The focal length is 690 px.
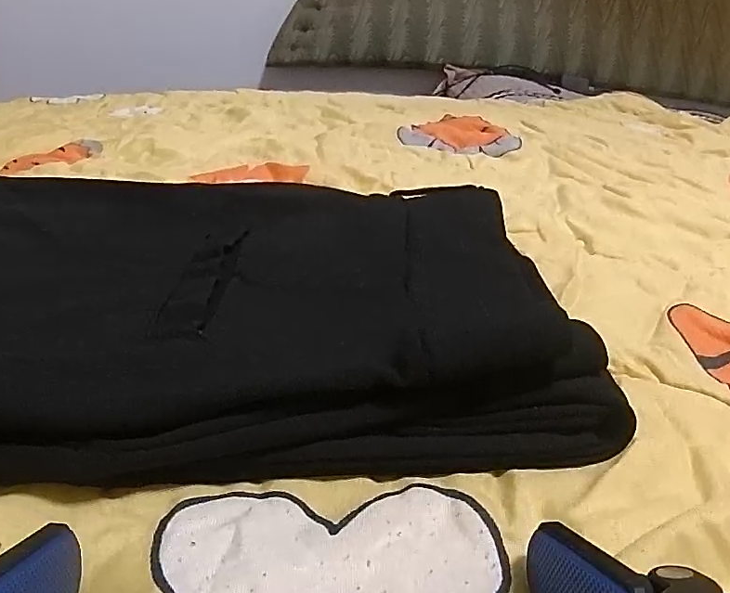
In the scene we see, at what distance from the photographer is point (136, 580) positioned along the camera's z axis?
0.131 metres

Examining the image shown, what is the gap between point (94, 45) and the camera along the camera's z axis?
143.2 cm

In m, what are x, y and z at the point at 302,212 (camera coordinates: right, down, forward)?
(-0.024, -0.033, 0.268)

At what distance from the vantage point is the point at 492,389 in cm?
17.7

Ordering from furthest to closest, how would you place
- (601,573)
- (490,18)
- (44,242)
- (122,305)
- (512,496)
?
(490,18) → (44,242) → (122,305) → (512,496) → (601,573)

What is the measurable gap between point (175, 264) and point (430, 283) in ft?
0.287

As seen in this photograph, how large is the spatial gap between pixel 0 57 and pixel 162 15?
41.3cm

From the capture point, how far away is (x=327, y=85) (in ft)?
4.807

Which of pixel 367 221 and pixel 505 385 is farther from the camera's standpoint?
pixel 367 221

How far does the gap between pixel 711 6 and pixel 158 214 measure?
60.38 inches

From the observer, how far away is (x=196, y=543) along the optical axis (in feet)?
0.467

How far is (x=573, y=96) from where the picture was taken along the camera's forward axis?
1.190 m

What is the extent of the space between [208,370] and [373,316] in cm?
5.0

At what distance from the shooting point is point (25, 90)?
1.462m

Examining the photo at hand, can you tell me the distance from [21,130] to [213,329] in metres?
0.533

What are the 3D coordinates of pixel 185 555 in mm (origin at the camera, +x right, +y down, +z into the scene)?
(-38, 55, 139)

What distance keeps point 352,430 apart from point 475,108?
2.160 feet

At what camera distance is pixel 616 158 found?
543 millimetres

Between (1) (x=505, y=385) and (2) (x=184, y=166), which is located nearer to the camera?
(1) (x=505, y=385)

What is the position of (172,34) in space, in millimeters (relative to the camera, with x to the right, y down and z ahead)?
(-413, -590, 1433)

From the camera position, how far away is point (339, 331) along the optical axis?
0.186 metres

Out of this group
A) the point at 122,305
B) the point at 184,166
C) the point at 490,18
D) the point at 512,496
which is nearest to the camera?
the point at 512,496

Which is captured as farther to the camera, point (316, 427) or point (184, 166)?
point (184, 166)
